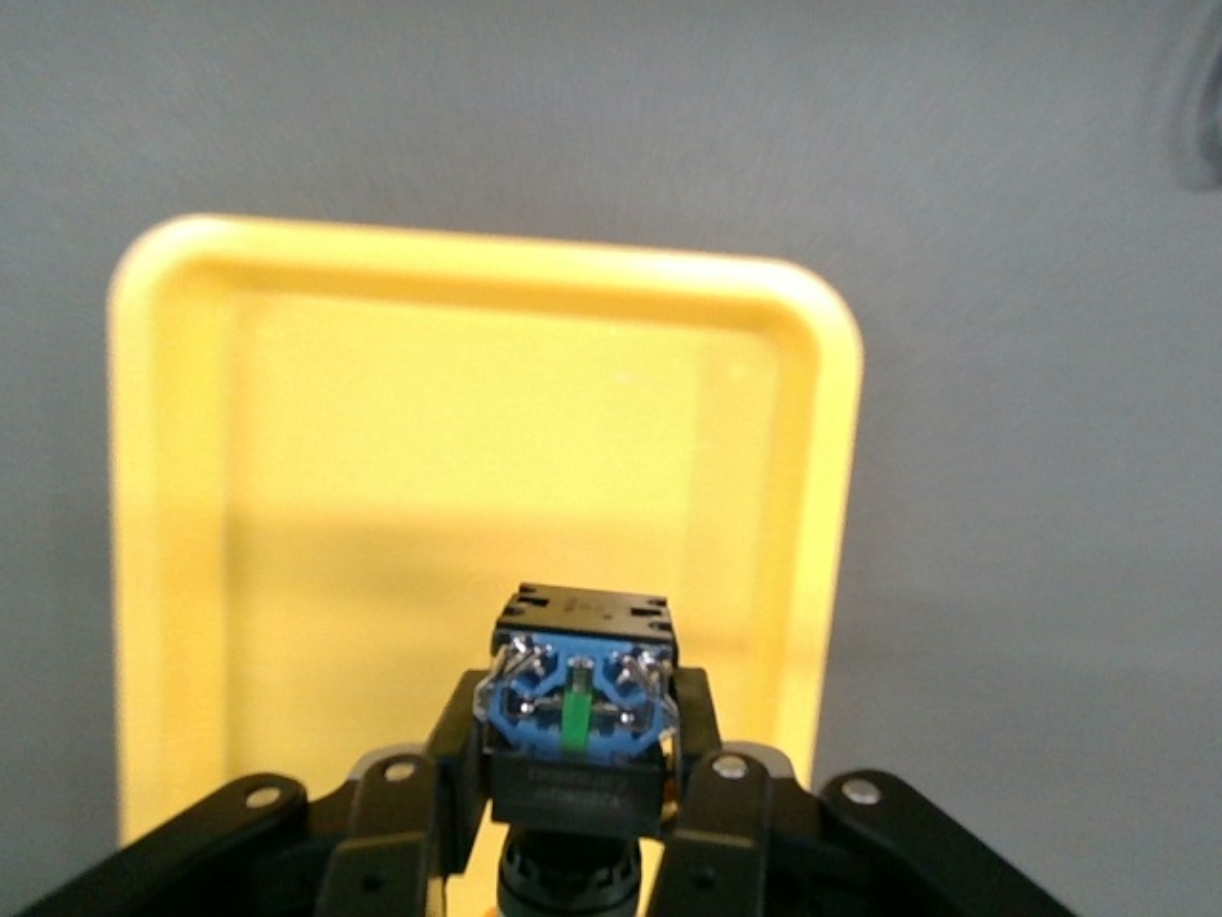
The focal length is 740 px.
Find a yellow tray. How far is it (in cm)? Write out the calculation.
Location: (375, 428)
Opposite edges: (115, 528), (841, 513)
Span in pixels = √((841 - 115)² + (528 - 513)²) = 726 px
Physical span ≈ 26.4 cm
Distance from the camera = focal length × physical span / span in pixels = 740 × 26.4 / 726 = 26.9 cm
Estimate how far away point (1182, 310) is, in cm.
27.9
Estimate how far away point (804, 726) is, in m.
0.277
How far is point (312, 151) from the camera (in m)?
0.278
